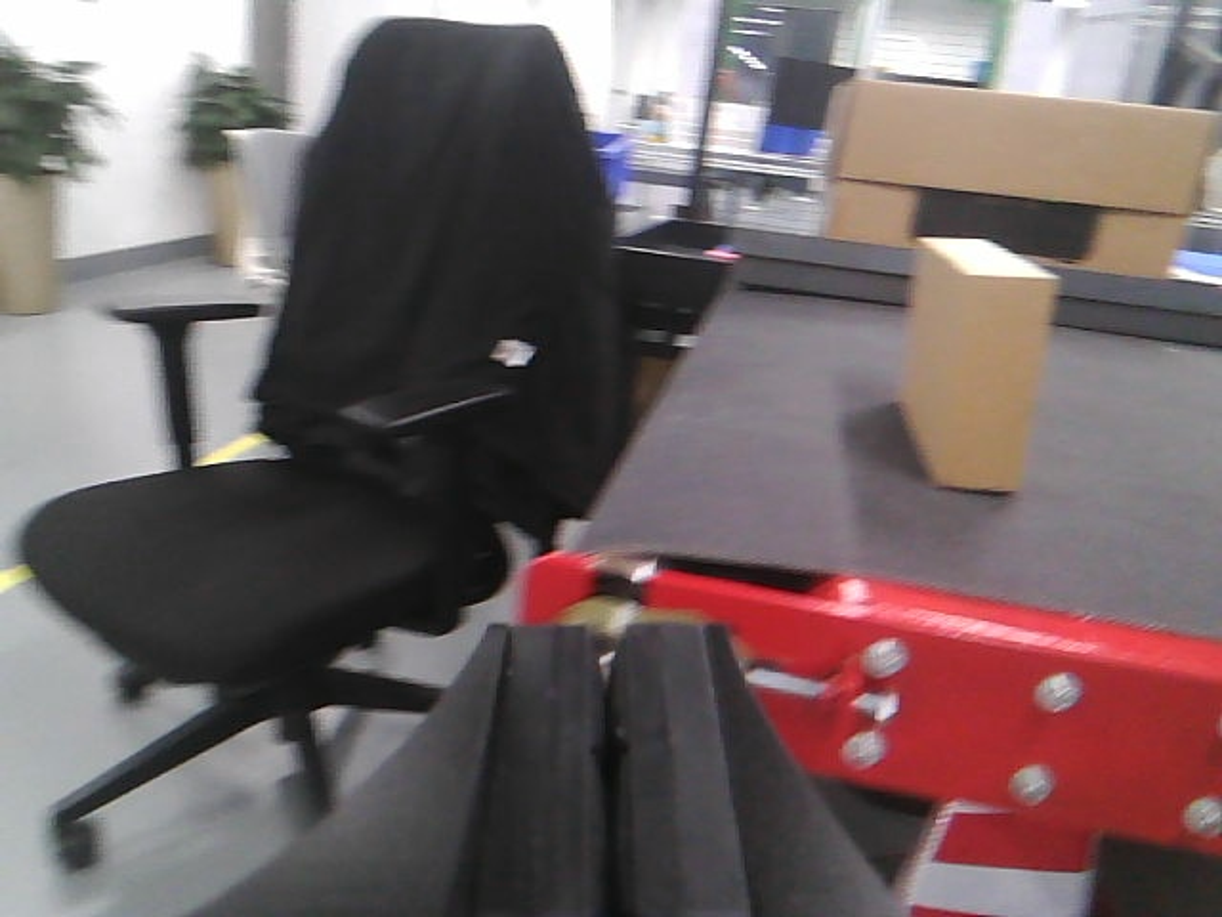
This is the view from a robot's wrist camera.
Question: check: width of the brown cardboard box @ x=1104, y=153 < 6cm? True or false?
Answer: False

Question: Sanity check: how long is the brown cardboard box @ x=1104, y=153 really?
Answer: 45.7cm

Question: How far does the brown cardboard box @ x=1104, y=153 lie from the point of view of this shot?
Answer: 117.4cm

